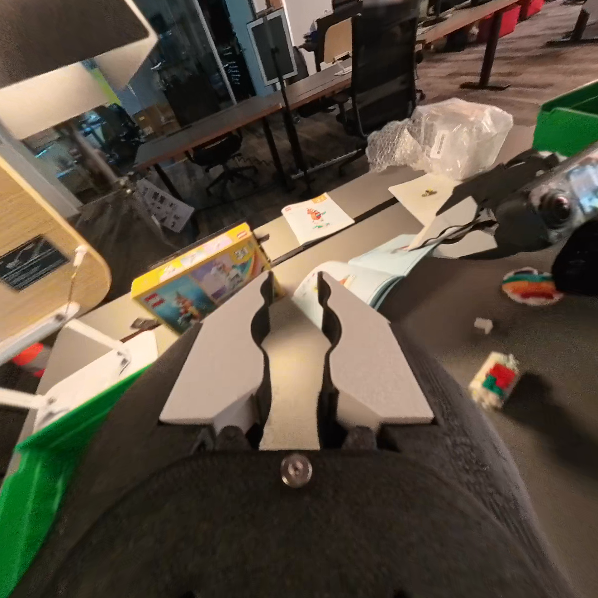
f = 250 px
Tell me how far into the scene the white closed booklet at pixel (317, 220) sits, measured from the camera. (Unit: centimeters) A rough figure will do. The white closed booklet at pixel (317, 220) sits about 59 centimeters away.
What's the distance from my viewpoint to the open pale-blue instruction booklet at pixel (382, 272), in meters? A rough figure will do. Depth: 0.37 meters.
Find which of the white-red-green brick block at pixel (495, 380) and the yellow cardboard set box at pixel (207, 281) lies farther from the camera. The yellow cardboard set box, I'd say.
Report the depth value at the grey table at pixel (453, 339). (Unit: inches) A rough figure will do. The camera is 13 inches from the grey table at pixel (453, 339).
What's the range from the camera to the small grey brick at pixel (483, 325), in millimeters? Maybe 317 millimeters.
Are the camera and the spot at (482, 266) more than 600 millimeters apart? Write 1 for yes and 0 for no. 0
